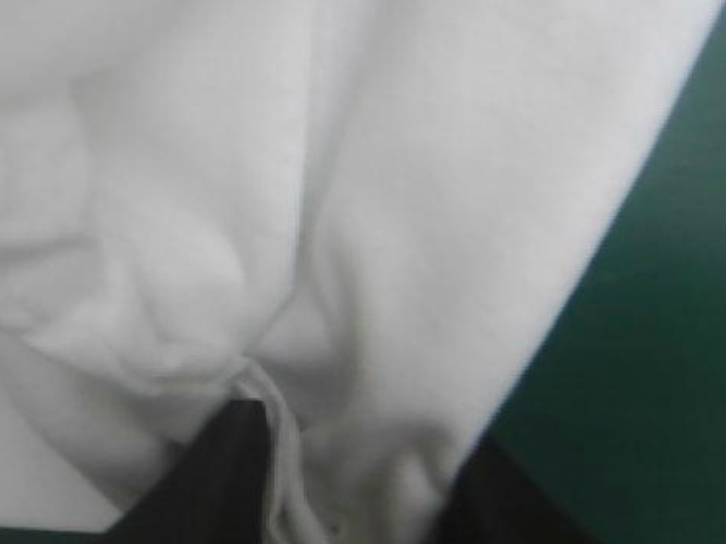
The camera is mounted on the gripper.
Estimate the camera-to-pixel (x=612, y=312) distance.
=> Estimated at 0.105 meters.
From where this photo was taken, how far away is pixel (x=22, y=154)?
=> I'd say 0.101 meters.
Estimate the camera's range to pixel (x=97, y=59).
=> Looks like 0.096 meters.
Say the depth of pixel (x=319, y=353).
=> 0.110 meters, roughly.
